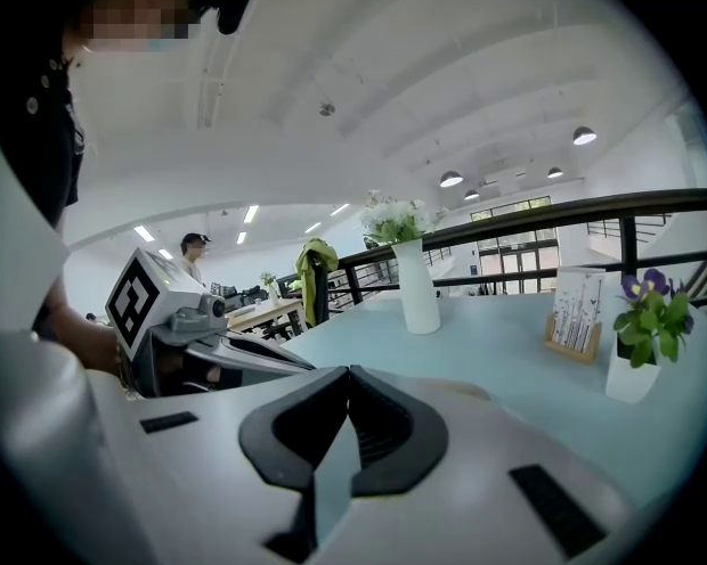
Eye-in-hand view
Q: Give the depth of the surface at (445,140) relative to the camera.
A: 3.00 meters
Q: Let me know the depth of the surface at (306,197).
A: 2.89 meters
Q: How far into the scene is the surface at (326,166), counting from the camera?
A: 2.91 meters
